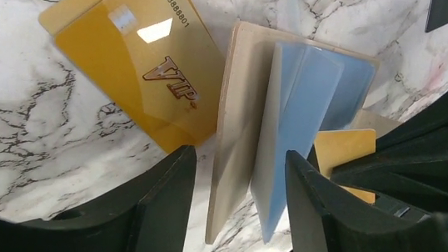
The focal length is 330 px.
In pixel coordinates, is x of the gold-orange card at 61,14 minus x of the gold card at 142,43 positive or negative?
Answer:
Negative
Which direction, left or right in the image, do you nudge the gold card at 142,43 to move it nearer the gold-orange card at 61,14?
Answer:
Left
